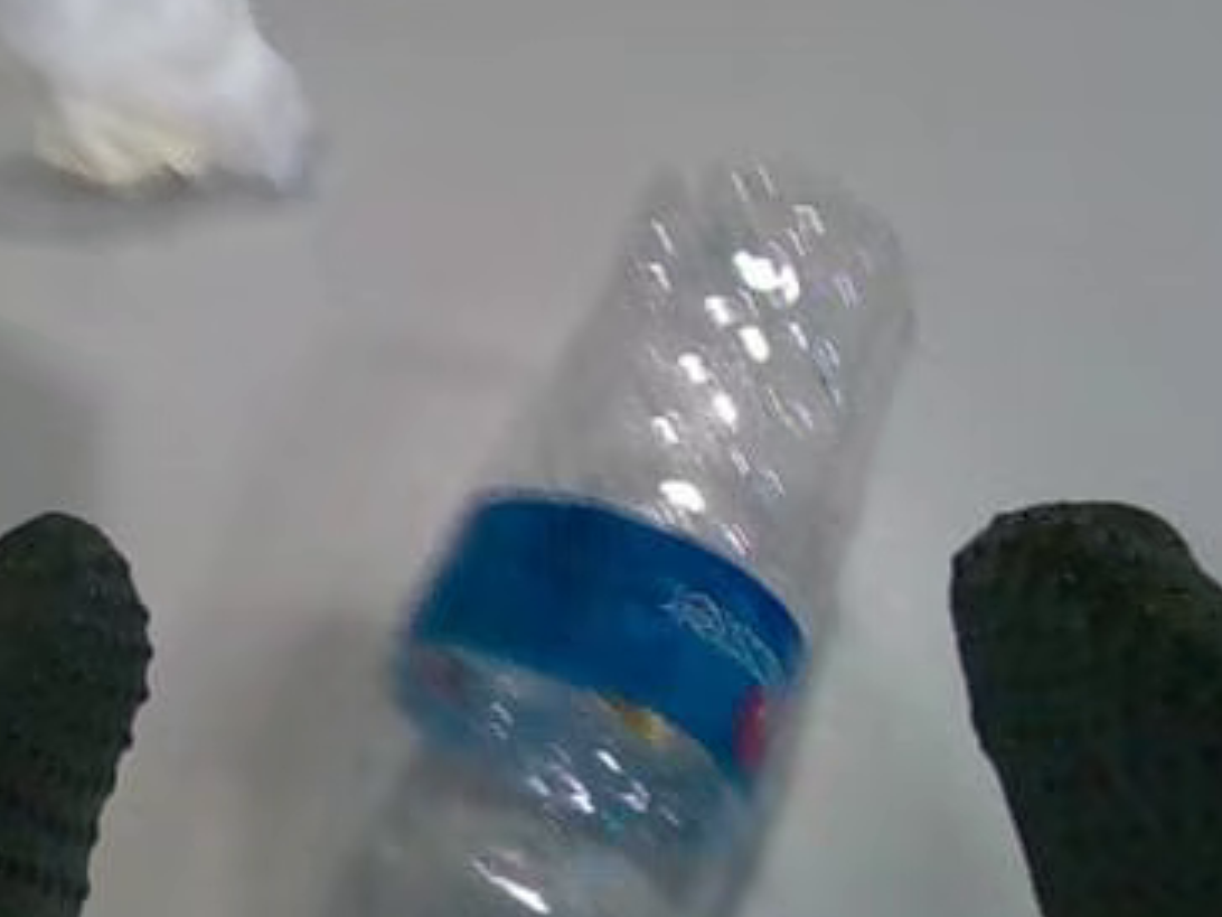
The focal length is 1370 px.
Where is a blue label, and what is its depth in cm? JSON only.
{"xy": [569, 589], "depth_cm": 17.5}
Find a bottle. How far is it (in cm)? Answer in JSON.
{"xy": [599, 663], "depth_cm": 17.0}
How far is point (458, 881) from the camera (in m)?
0.191
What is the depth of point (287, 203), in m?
0.292
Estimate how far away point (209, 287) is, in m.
0.277
